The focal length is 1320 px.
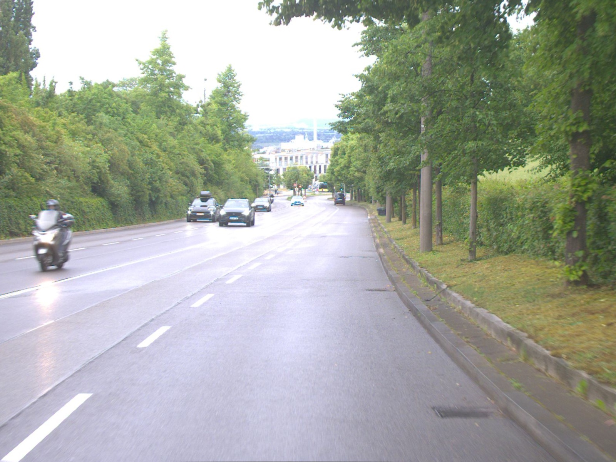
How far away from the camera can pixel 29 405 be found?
33.1 feet

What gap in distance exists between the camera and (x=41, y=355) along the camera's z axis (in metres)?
13.5

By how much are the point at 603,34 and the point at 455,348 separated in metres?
4.18

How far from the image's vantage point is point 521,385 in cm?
1033

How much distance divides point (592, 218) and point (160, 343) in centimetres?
535

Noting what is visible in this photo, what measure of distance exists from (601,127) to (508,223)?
34.6 feet

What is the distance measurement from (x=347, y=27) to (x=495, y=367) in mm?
6870

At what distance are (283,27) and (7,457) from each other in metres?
9.37

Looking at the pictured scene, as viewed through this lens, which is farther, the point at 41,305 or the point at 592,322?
the point at 41,305

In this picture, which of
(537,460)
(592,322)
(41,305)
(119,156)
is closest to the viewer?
(537,460)

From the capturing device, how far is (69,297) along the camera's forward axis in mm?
21386

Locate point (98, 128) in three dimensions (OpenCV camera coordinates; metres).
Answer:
(-11.65, -5.65, 73.05)

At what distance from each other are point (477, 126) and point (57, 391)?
50.6ft

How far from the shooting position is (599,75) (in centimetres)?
1495

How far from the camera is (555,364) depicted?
10866mm

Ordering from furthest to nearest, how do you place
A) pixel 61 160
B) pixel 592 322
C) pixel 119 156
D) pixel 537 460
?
pixel 119 156, pixel 61 160, pixel 592 322, pixel 537 460

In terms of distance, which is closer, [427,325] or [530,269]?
[427,325]

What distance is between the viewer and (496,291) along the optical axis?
684 inches

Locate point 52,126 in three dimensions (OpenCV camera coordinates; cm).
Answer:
(-1174, -478, 6032)

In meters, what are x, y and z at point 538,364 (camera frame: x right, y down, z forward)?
(2.01, 1.15, 11.55)

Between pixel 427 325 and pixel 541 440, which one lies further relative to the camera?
pixel 427 325

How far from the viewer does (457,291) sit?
63.0 feet

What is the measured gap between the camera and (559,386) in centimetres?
1024
